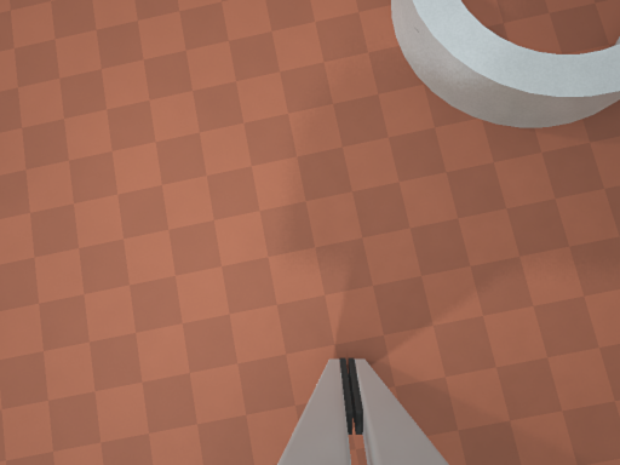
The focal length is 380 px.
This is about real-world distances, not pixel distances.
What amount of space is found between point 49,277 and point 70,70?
8.5cm

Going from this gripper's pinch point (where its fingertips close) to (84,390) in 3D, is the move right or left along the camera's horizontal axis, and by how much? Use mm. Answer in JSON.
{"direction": "left", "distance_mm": 96}

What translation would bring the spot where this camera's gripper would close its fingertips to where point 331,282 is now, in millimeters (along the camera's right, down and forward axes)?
(-5, -29, 8)

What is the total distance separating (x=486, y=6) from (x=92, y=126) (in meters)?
0.165

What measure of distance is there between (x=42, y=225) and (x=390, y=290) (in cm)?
13.7

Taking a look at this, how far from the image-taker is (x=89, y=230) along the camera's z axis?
14.7cm

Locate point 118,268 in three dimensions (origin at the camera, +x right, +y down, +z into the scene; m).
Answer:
(-0.074, 0.014, 0.144)

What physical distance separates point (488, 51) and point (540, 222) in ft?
0.206

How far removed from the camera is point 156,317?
141mm

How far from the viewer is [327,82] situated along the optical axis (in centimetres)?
14.9

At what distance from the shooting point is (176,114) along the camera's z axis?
151 mm

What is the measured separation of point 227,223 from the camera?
0.144 m

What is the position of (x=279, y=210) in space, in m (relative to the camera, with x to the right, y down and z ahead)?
(-0.012, -0.009, 0.143)

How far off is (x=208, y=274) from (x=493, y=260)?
105mm

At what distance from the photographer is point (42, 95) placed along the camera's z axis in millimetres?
155

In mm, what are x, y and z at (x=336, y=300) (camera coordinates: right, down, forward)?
(10, 25, 138)

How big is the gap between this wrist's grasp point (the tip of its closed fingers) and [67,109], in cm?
15.0

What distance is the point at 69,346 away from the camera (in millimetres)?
141

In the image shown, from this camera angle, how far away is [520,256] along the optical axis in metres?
0.136

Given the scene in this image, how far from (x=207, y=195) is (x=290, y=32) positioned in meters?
0.074

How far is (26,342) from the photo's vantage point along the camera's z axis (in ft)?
0.467
